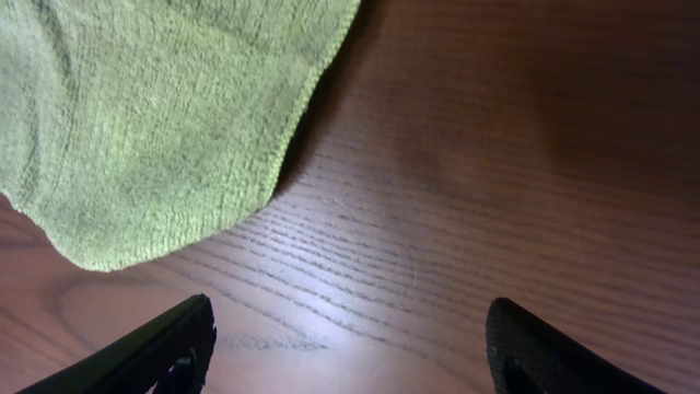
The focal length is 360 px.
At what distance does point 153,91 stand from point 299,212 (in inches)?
3.80

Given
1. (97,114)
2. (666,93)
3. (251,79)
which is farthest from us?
(97,114)

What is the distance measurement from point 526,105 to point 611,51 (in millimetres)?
32

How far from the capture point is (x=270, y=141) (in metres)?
0.17

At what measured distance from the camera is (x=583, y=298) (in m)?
0.15

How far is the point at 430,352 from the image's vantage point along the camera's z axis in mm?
170

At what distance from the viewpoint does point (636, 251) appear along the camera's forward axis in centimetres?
13.7

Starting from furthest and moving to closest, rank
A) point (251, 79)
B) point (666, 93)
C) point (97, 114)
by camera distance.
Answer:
point (97, 114) → point (251, 79) → point (666, 93)

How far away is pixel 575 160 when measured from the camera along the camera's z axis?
13.6cm

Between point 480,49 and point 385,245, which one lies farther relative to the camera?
point 385,245

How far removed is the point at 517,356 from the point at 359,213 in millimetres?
97

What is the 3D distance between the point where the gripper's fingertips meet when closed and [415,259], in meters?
0.07

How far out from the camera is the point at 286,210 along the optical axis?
175 millimetres

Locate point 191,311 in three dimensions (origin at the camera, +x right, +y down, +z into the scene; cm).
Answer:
(-3.7, 2.8, 8.4)

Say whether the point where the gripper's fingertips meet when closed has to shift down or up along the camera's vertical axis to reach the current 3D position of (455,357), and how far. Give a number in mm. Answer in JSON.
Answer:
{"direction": "down", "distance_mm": 42}

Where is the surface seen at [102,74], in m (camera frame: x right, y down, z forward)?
(-0.130, -0.064, 0.186)

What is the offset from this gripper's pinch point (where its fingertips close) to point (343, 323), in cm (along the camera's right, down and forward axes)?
(-0.1, 3.0, 8.5)

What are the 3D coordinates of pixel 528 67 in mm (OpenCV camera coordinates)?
(69, -49, 134)

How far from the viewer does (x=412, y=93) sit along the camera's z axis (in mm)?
147

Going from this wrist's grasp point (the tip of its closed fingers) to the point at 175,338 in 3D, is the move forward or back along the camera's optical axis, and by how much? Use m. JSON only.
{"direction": "back", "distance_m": 0.020}

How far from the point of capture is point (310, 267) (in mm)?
178

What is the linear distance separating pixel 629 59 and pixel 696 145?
3.8 cm

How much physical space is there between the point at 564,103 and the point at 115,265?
0.25m

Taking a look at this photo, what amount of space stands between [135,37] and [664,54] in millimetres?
225

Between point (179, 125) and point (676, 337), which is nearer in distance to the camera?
point (676, 337)

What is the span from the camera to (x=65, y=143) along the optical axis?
0.20 m

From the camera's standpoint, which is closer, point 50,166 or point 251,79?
point 251,79
